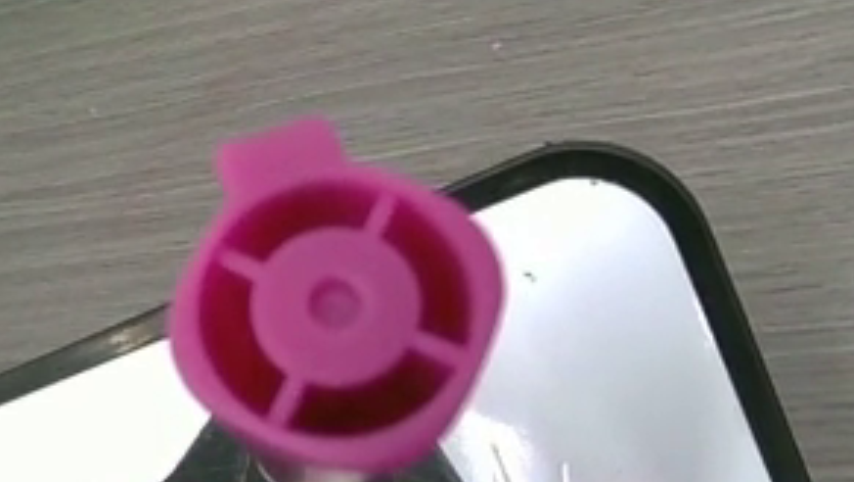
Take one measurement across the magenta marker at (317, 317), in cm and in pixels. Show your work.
Actual span ≈ 1.7 cm
Edge pixels: (243, 439), (401, 181)
Span in the image = √((401 − 243)² + (439 − 181)²) = 303 px
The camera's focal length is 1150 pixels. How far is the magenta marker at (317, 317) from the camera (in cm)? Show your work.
Depth = focal length × actual span / span in the image = 1150 × 1.7 / 303 = 6.5 cm
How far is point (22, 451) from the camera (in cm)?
21.5
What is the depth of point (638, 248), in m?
0.177
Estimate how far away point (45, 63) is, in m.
0.440
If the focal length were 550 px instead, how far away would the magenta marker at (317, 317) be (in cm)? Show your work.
Depth = focal length × actual span / span in the image = 550 × 1.7 / 303 = 3.1 cm
